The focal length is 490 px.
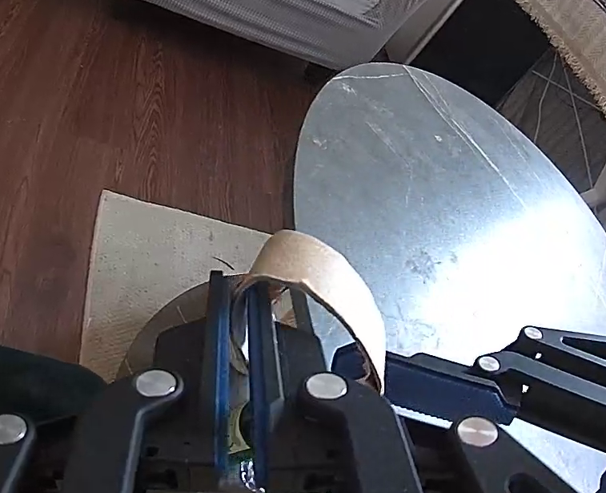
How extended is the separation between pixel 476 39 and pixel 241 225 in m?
1.175

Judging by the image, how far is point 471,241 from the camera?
32.3 cm

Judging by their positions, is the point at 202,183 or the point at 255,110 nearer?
the point at 202,183

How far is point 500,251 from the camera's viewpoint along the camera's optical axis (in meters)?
0.341

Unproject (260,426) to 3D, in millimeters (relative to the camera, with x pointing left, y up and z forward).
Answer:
(7, -33, 85)

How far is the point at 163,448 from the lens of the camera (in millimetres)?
78

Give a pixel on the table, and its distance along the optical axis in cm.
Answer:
[443, 193], 33.6 cm

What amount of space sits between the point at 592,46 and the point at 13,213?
53.29 inches

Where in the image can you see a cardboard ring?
(327, 273)

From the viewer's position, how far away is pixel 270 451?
3.14 inches

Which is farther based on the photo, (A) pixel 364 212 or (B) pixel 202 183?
(B) pixel 202 183

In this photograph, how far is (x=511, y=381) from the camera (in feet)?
0.477

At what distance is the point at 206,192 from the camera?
928 millimetres

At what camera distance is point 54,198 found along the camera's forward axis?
0.732m

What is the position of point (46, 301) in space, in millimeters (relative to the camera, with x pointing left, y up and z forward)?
(366, -92, 643)

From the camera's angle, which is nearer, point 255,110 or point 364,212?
point 364,212

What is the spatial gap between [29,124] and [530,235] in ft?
2.648

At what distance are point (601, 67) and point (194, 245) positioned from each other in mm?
1061

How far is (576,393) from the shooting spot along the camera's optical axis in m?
0.134
